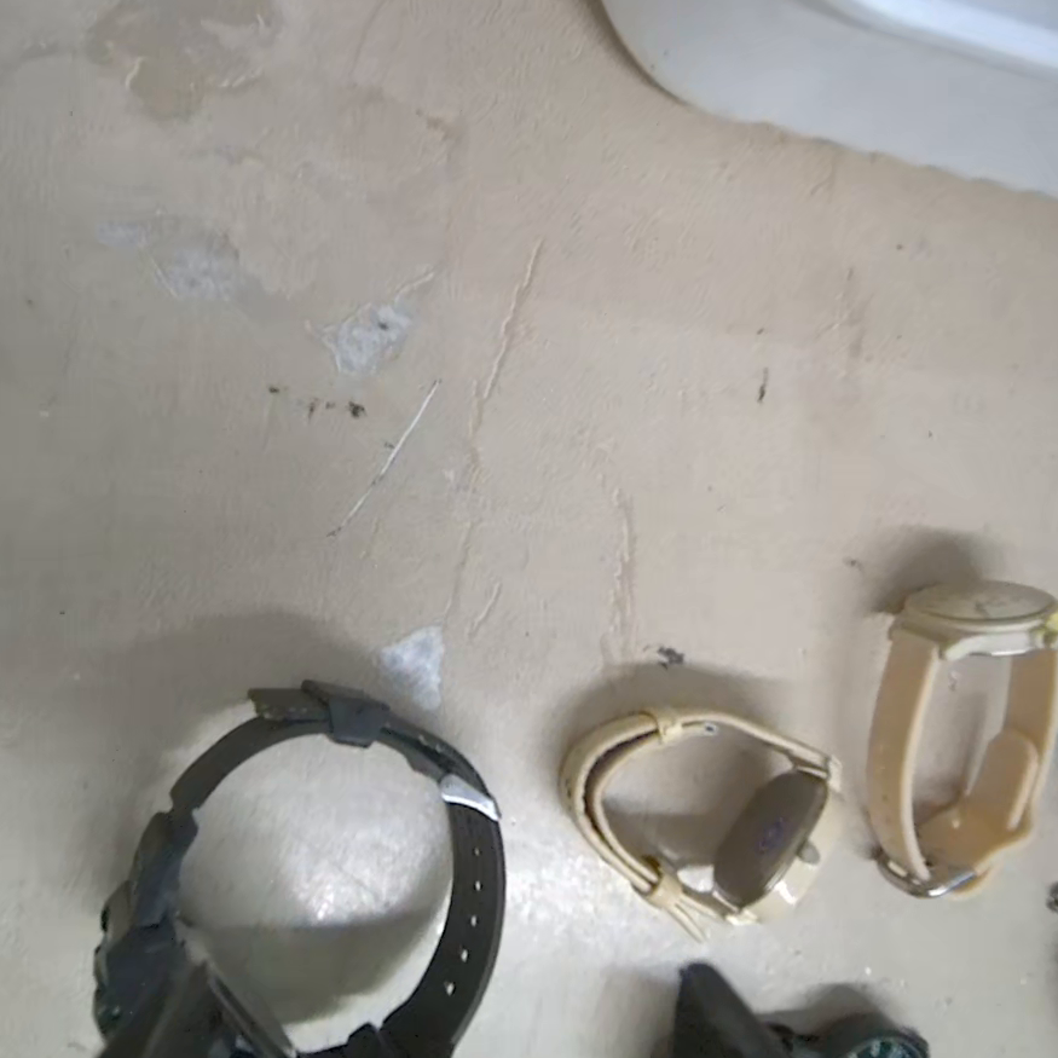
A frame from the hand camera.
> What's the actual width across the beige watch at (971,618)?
46 mm
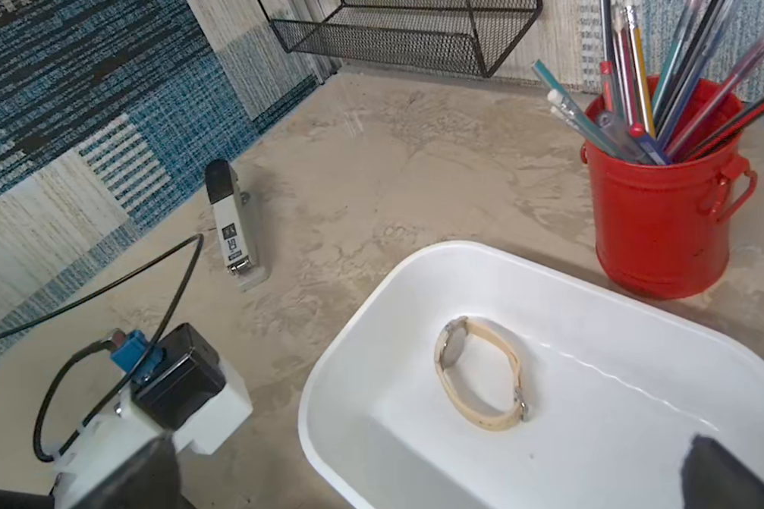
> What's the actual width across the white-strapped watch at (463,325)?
55 mm
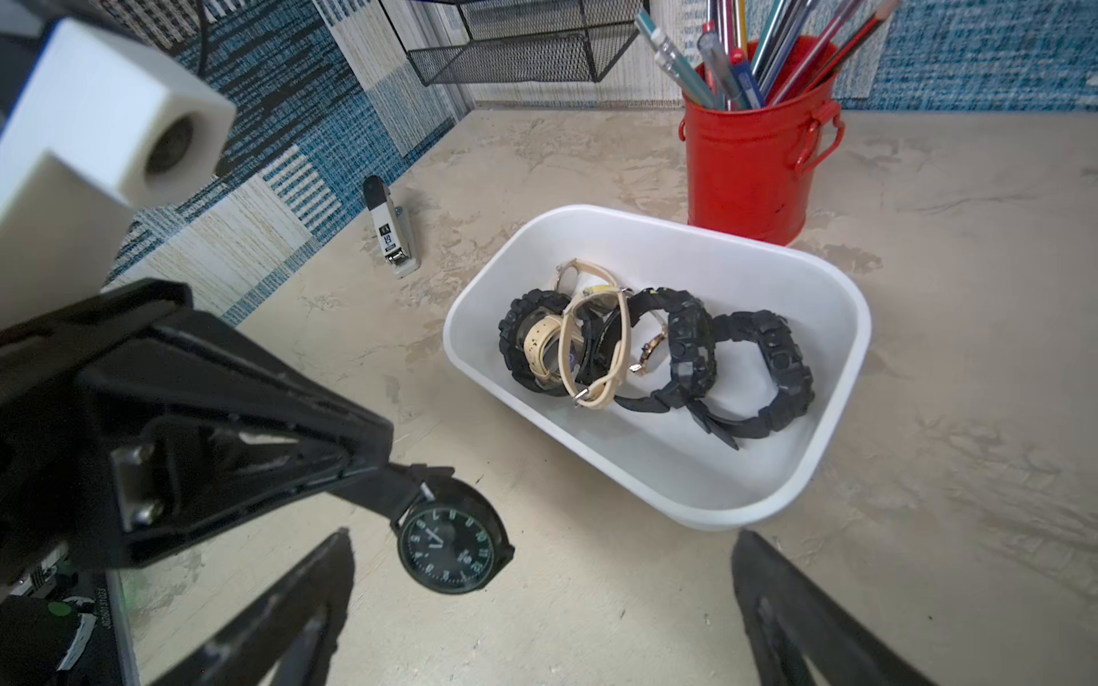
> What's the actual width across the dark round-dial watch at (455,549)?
47 mm
